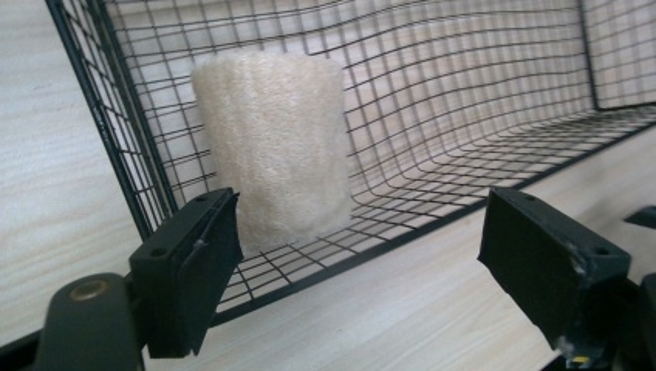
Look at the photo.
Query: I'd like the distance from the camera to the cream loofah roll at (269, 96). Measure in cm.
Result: The range from the camera to the cream loofah roll at (269, 96) is 12.6 cm.
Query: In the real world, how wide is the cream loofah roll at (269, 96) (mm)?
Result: The cream loofah roll at (269, 96) is roughly 56 mm across.
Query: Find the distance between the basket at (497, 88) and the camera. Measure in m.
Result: The distance from the camera to the basket at (497, 88) is 0.258 m.
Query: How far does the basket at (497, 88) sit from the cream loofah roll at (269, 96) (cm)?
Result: distance from the cream loofah roll at (269, 96) to the basket at (497, 88) is roughly 20.6 cm
